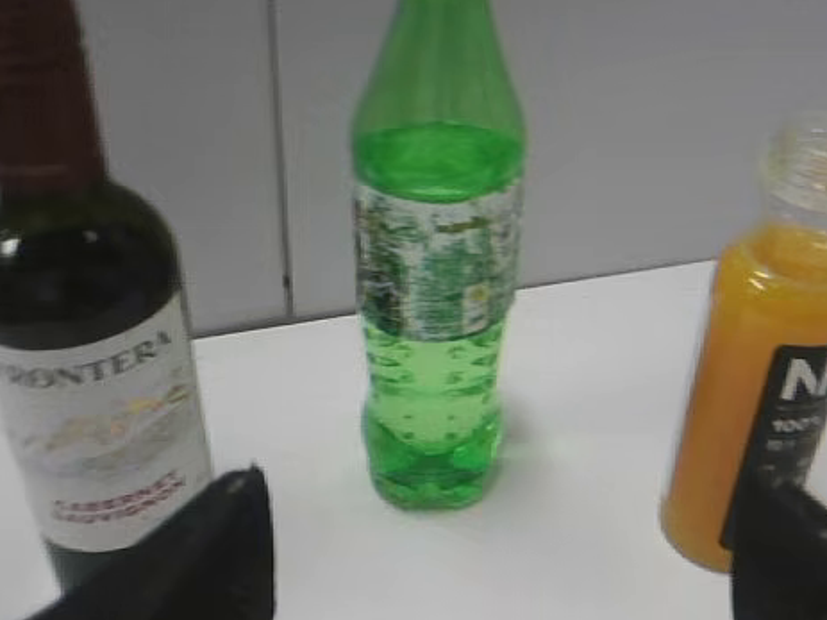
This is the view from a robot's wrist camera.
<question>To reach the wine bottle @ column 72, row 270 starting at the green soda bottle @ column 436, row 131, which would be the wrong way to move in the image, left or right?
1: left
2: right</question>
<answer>2: right</answer>
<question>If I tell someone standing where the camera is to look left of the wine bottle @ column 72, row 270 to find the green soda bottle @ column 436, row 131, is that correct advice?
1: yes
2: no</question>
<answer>2: no</answer>
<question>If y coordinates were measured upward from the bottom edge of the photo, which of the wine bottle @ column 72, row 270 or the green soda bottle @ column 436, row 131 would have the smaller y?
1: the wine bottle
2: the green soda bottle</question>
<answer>1: the wine bottle</answer>
